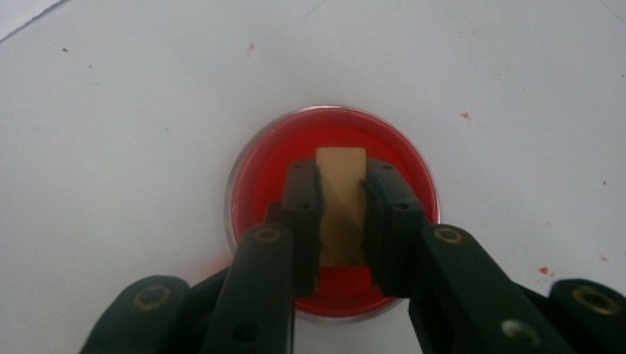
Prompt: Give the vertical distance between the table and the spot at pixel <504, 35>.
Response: 0.0 cm

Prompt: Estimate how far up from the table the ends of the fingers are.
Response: 1.8 cm

